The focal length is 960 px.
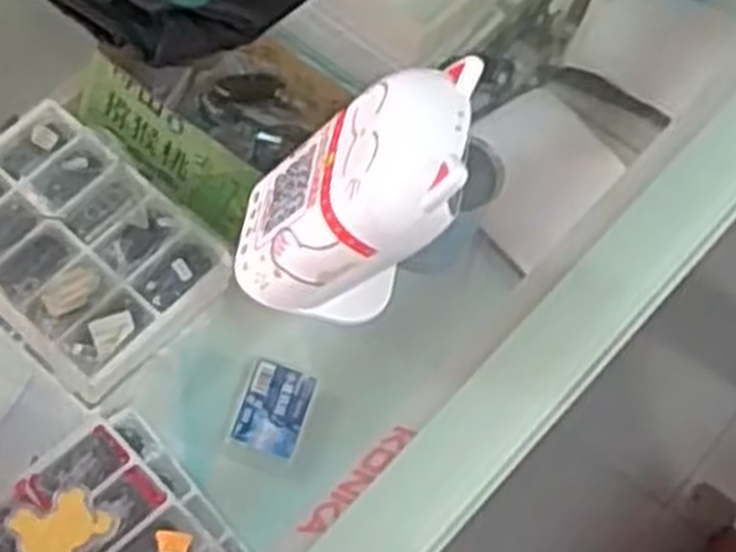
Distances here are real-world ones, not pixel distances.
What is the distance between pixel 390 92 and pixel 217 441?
43.3 centimetres

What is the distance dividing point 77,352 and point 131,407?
75mm

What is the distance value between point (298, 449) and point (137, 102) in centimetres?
33.6

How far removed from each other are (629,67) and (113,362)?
0.600 m

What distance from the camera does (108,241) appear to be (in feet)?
2.723

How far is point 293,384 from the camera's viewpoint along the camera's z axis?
2.773 feet

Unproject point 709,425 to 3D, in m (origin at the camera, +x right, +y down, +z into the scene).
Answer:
(0.476, 0.231, 1.616)

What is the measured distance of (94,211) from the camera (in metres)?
0.841

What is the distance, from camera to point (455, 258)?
95.0 centimetres

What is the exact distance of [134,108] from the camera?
2.830ft

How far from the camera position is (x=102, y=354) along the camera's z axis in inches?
30.84

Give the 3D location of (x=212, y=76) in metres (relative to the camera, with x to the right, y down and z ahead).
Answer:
(-0.150, -0.185, 0.924)

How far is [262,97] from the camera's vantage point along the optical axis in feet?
3.074

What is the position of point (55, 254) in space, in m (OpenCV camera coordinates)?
(-0.271, -0.023, 0.814)

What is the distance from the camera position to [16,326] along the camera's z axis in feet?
2.606

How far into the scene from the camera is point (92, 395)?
0.782 m

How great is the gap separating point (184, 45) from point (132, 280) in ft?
0.865

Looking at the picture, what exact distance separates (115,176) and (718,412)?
1.108 metres
